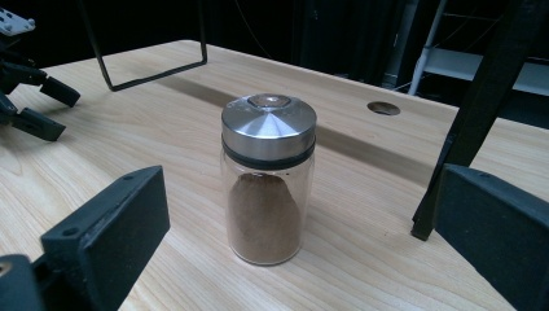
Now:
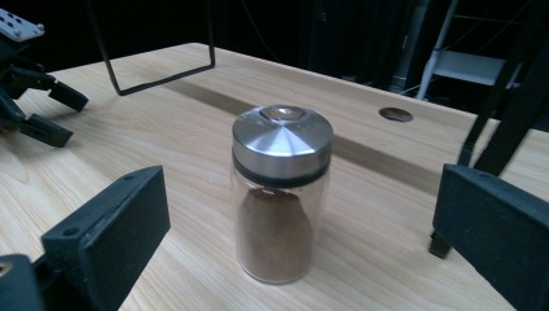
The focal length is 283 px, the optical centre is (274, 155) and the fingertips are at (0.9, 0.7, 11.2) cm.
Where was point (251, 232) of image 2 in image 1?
[241, 215]
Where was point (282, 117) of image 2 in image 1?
[269, 104]
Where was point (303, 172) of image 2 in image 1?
[289, 154]
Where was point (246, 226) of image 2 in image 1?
[236, 209]
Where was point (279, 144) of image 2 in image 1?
[266, 129]
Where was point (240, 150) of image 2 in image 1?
[229, 135]
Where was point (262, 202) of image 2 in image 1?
[250, 185]
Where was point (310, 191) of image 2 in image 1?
[296, 175]
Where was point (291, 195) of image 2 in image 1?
[278, 177]
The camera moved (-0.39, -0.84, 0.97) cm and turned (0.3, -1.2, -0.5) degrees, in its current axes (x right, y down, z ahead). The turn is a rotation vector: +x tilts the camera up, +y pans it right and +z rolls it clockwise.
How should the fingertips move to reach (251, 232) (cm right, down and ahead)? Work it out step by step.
Match in image 1: (241, 215)
Lens distortion: small
With the camera's turn undone = (241, 215) rotated by (-0.3, 1.2, 0.5) degrees = (246, 216)
Parallax in y = 216 − 232 = -16 px
Pixels from centre = 216 − 155 = 61 px
Depth = (focal length × move down − pixels from centre × move ahead) ÷ parallax = (283 × (-0.84) − 61 × 0.97) ÷ (-16) = (-237.72 − 59.17) ÷ (-16) = -296.89 ÷ (-16) = 18.6 cm
Right of the camera = (x − centre x) × depth ÷ focal length = (251 − 274) × 18.6 ÷ 283 = -1.5 cm
Down from the camera = (y − centre y) × depth ÷ focal length = (232 − 155) × 18.6 ÷ 283 = 5.1 cm
From the fingertips = (right, down, depth) − fingertips = (-1.5, 5.1, 18.6) − (0.9, 0.7, 11.2) = (-2.4, 4.4, 7.4) cm
Between the fingers? no
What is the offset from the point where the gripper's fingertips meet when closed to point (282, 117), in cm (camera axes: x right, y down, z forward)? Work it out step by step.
Match in image 1: (269, 104)
Lens distortion: small
With the camera's turn undone = (269, 104) rotated by (-0.3, 1.2, 0.5) degrees = (275, 106)
Parallax in y = 106 − 117 = -11 px
Pixels from centre = 106 − 155 = -49 px
Depth = (focal length × move down − pixels from centre × move ahead) ÷ parallax = (283 × (-0.84) − (-49) × 0.97) ÷ (-11) = (-237.72 − (-47.53)) ÷ (-11) = -190.19 ÷ (-11) = 17.3 cm
Right of the camera = (x − centre x) × depth ÷ focal length = (282 − 274) × 17.3 ÷ 283 = 0.5 cm
Down from the camera = (y − centre y) × depth ÷ focal length = (117 − 155) × 17.3 ÷ 283 = -2.3 cm
From the fingertips = (right, down, depth) − fingertips = (0.5, -2.3, 17.3) − (0.9, 0.7, 11.2) = (-0.4, -3.0, 6.1) cm
Between the fingers? no
